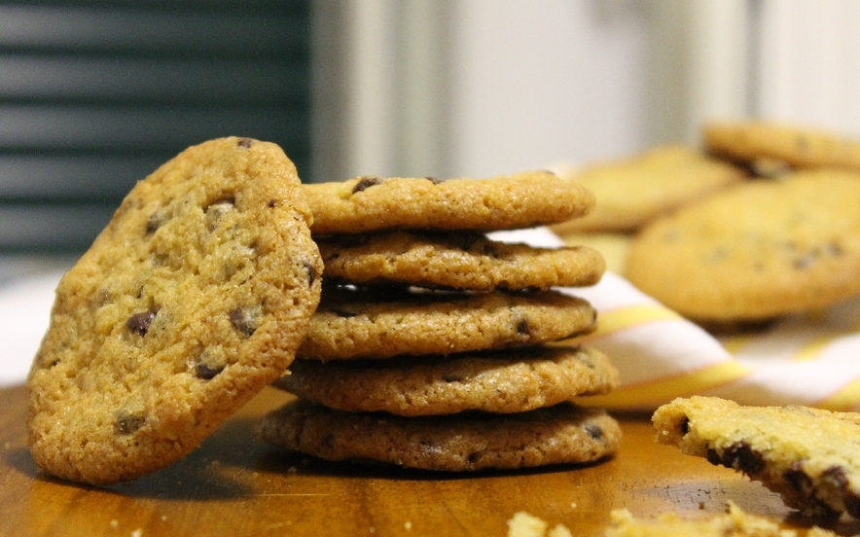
Question: How distant is the chocolate chip at x=738, y=458 from the round cookie at x=447, y=438?
Answer: approximately 5.7 cm

Question: Give the depth of the chocolate chip at x=738, y=458 relative to the camera.
Answer: approximately 25.5 cm

Question: How far into the scene is the round cookie at x=447, y=438, counting from the camera?
Answer: approximately 27.7 cm

